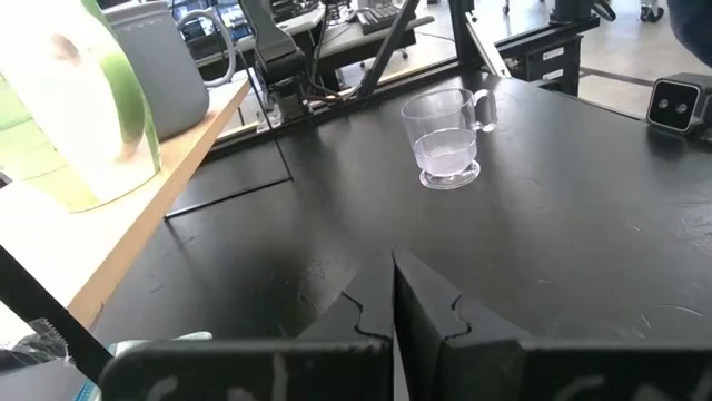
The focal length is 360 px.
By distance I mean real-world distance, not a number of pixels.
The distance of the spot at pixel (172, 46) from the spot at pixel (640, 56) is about 3321 mm.
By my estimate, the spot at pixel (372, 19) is 1067 mm from the camera.
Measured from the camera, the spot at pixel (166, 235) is 469 mm away.
